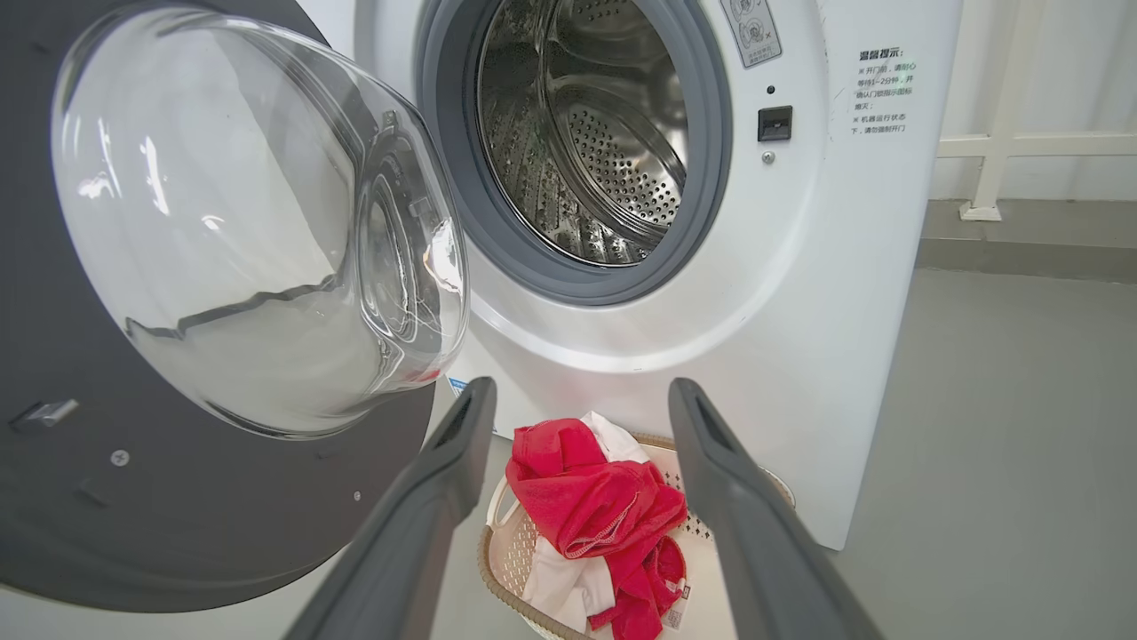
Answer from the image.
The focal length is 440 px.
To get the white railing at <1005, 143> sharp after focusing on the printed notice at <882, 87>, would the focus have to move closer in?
no

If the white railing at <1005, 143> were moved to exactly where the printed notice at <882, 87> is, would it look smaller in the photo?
no

